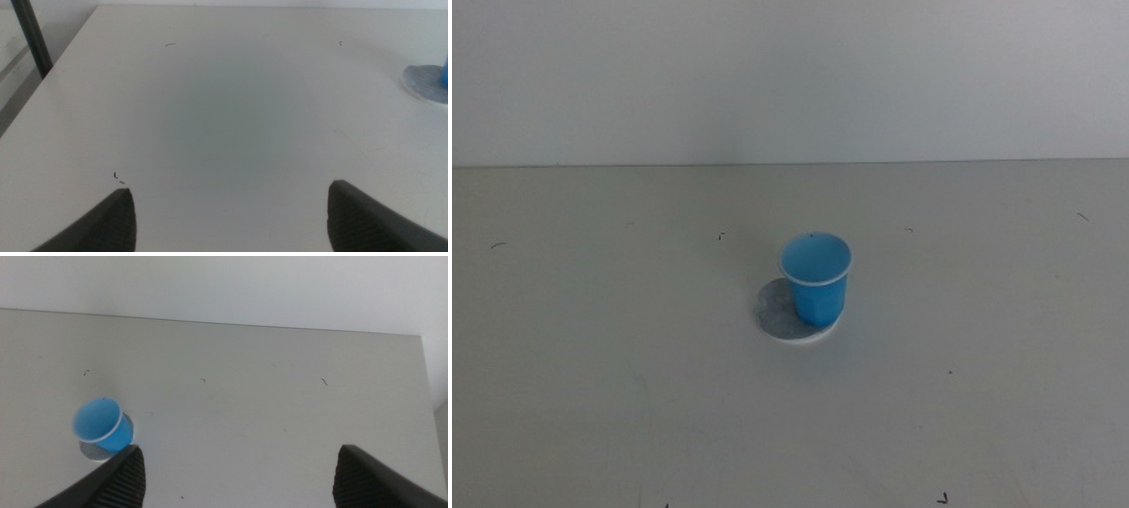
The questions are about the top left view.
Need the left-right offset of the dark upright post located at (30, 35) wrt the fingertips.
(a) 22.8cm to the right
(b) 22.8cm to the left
b

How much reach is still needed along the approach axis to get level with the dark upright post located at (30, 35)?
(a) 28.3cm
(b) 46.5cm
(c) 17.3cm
a

